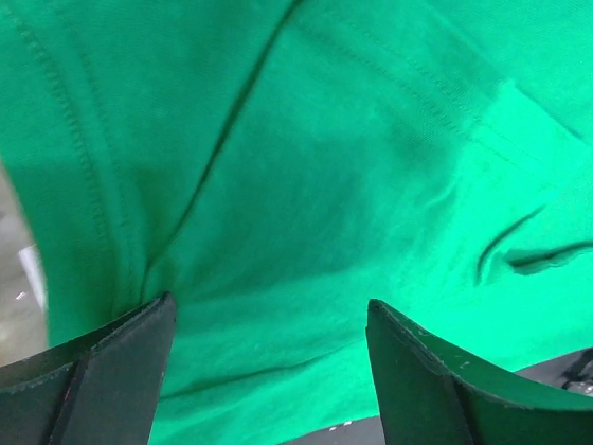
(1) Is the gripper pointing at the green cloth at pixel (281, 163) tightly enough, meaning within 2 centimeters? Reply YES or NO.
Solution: NO
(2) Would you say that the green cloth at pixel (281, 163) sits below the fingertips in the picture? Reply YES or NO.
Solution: NO.
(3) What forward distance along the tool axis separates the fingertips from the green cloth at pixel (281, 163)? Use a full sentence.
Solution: Counting only the direction the gripper points, the green cloth at pixel (281, 163) is ahead of the jaw tips by 2.9 centimeters.
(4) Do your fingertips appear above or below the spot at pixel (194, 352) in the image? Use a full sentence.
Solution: In the image, the fingertips are above the spot at pixel (194, 352).
